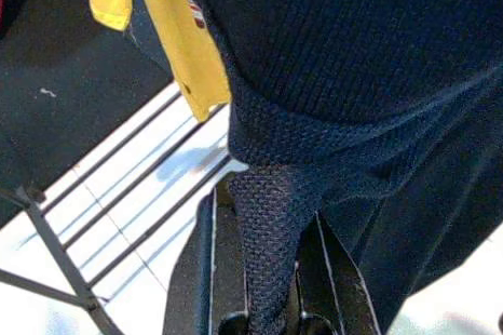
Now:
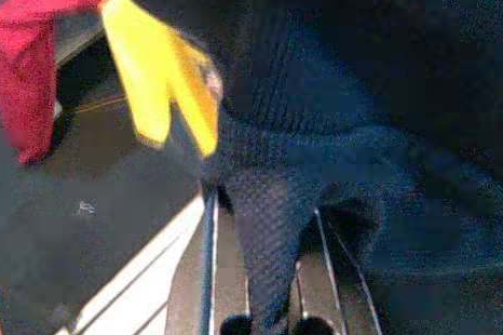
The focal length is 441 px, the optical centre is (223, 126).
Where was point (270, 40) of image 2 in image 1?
moved
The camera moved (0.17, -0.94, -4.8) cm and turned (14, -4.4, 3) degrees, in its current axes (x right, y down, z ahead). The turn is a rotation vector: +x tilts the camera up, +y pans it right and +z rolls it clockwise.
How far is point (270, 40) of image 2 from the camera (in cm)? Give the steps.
Same point in image 1: it moved, so can't triangulate
Depth by eye ~ 6.3 cm
